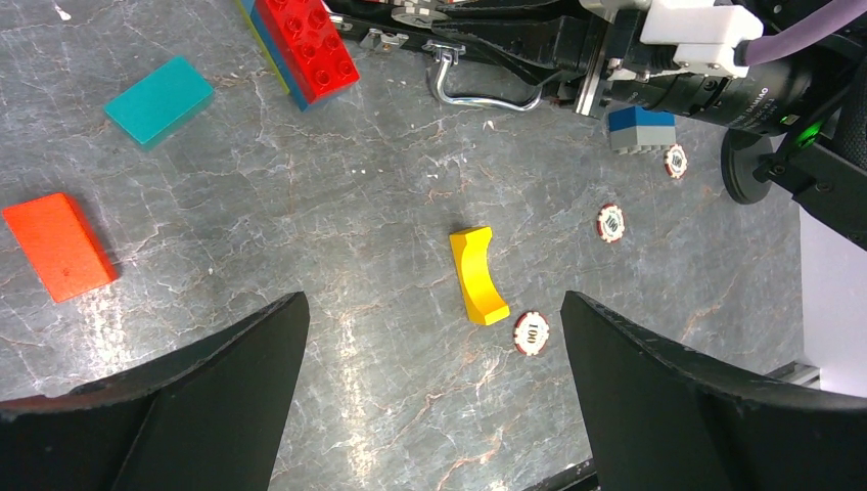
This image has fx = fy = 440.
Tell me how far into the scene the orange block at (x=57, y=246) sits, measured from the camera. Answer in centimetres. It's 22 centimetres away.
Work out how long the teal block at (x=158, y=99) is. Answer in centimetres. About 5 centimetres.
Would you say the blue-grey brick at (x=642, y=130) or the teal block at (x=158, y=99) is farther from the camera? I'd go with the blue-grey brick.
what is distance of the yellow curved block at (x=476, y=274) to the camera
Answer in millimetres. 365 millimetres or so.
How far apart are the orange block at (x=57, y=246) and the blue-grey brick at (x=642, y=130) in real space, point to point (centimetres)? Looks like 46 centimetres.
